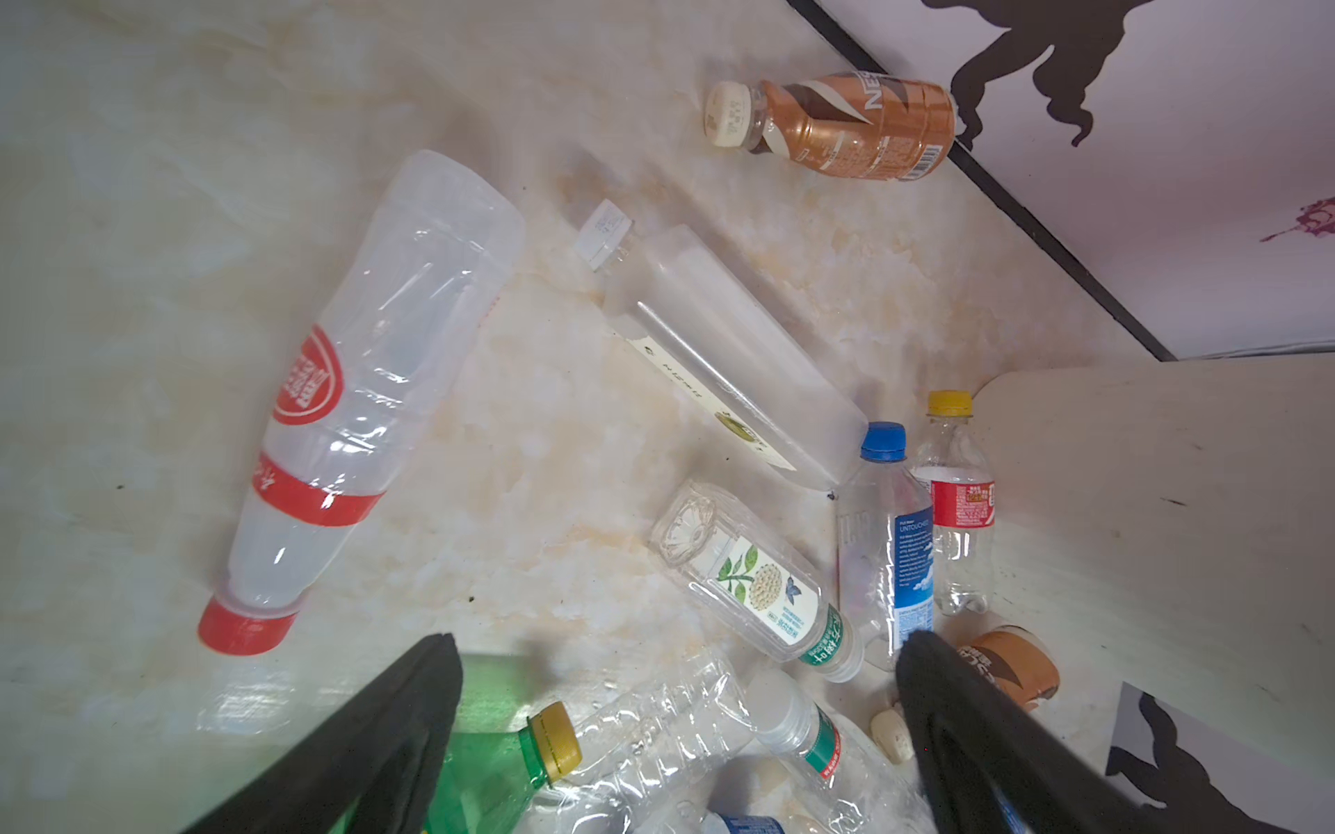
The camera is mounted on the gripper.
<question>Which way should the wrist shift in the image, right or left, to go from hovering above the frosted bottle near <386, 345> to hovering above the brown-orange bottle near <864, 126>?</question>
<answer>Right.</answer>
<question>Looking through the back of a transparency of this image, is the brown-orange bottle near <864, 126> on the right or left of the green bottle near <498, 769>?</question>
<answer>Left.</answer>
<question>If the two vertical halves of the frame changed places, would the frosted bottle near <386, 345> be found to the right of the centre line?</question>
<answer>Yes.</answer>
